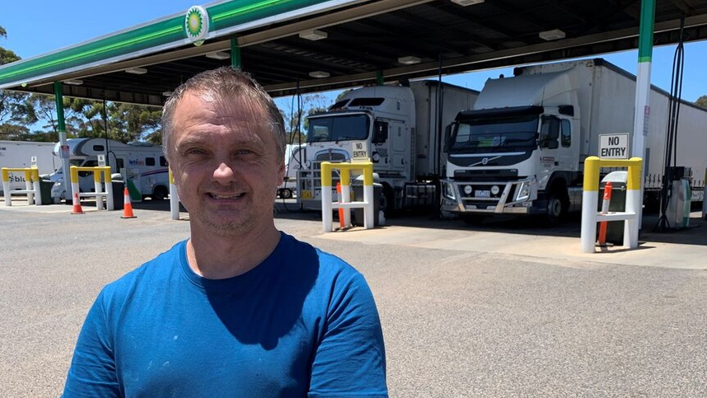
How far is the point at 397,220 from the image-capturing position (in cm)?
1378

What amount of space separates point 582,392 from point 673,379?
0.72 metres

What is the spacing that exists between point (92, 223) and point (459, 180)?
397 inches

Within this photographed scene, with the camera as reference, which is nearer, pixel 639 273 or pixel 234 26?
pixel 639 273

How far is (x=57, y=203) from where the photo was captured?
71.1 ft

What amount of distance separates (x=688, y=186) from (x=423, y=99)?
7652 mm

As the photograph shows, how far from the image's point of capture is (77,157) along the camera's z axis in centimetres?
2238

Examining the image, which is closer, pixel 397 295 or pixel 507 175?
pixel 397 295

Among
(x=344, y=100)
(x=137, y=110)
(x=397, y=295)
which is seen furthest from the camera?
(x=137, y=110)

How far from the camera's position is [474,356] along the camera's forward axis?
147 inches

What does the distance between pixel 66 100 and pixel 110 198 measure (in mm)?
33807

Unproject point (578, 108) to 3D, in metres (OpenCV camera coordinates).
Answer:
(5.62, -2.26, 12.05)

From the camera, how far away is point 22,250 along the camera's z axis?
353 inches

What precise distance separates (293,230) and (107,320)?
32.4 ft

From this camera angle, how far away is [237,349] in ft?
4.61

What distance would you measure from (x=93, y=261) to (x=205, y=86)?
7.28m

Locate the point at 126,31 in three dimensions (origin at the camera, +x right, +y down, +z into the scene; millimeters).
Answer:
(-7401, -5454, 15750)

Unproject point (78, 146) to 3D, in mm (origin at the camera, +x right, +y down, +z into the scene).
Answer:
(-12728, -2443, 22376)

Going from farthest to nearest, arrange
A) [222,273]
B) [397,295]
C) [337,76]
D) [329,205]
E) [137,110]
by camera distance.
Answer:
1. [137,110]
2. [337,76]
3. [329,205]
4. [397,295]
5. [222,273]

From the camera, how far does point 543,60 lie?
17.7 m

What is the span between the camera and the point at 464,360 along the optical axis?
3.66 meters

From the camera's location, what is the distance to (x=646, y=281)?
593cm
